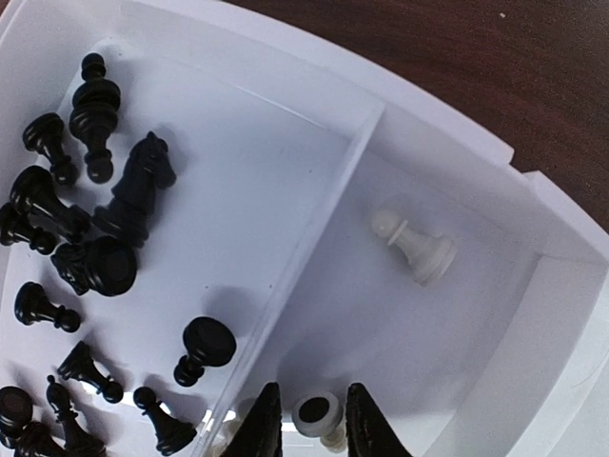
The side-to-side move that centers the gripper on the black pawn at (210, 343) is 2.9 centimeters to the left.
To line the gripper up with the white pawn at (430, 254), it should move 3.2 centimeters to the right and 4.6 centimeters up.
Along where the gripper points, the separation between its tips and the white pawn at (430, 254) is 1.2 centimeters.
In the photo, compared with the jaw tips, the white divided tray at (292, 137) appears higher.
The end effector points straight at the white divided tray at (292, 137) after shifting 0.6 centimeters to the left and 7.4 centimeters up.
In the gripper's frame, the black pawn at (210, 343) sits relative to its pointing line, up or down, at 2.5 centimeters up.
